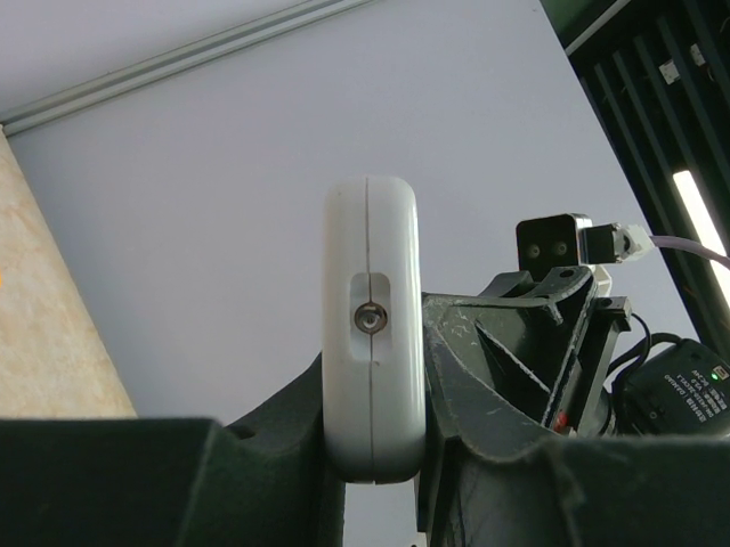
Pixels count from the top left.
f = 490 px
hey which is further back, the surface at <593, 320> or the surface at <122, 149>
the surface at <122, 149>
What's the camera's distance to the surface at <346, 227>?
8.8 cm
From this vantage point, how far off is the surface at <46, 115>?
80.3 cm
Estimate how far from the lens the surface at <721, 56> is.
179.2 cm
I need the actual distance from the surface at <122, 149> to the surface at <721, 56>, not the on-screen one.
209.7 cm
